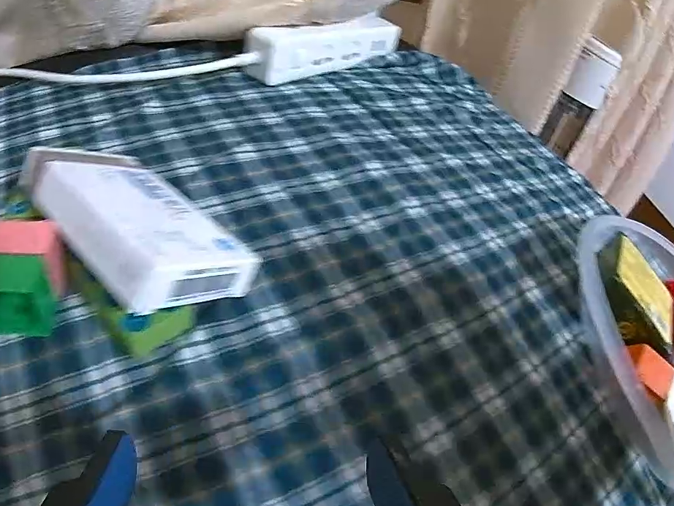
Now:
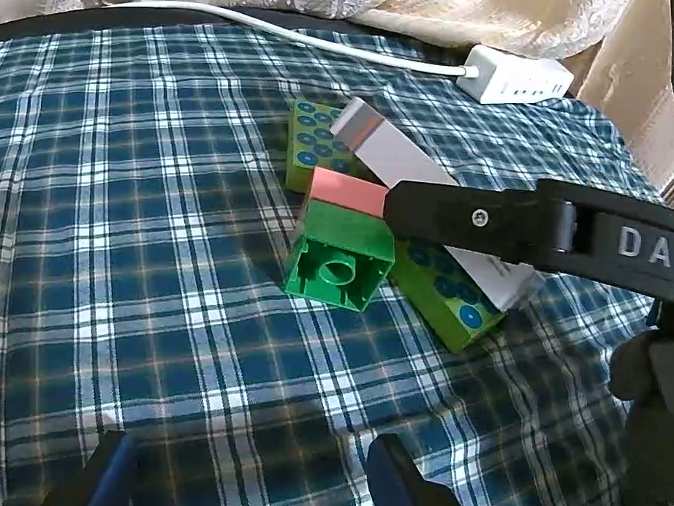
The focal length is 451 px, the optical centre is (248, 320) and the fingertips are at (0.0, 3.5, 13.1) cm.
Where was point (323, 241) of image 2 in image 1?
out of view
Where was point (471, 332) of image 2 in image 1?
[140, 335]
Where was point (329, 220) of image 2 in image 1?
out of view
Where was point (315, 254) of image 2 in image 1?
out of view
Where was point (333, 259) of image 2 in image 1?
[3, 300]
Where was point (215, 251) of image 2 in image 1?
out of view
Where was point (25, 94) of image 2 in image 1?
out of view
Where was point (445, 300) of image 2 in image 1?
[110, 311]
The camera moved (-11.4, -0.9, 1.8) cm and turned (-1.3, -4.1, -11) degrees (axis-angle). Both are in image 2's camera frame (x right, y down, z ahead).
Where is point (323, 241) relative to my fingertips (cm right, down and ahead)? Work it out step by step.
In image 1: out of view, so can't triangulate
Depth: about 14.0 cm
Right of the camera = (x - centre x) * depth / focal length = (323 - 248) * 14.0 / 451 = 2.3 cm
Down from the camera = (y - centre y) * depth / focal length = (241 - 320) * 14.0 / 451 = -2.5 cm
Offset = (right, down, depth) - fingertips = (2.3, -2.5, 14.0) - (0.0, 3.5, 13.1) = (2.3, -6.0, 0.9) cm
Between the fingers? no
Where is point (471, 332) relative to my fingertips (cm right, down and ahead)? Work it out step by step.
In image 1: (140, 335)
Lens distortion: too large to triangulate
Depth: about 15.2 cm
Right of the camera: about 8.2 cm
Down from the camera: about 0.4 cm
Offset = (right, down, depth) - fingertips = (8.2, 0.4, 15.2) - (0.0, 3.5, 13.1) = (8.2, -3.1, 2.1) cm
Between the fingers? no
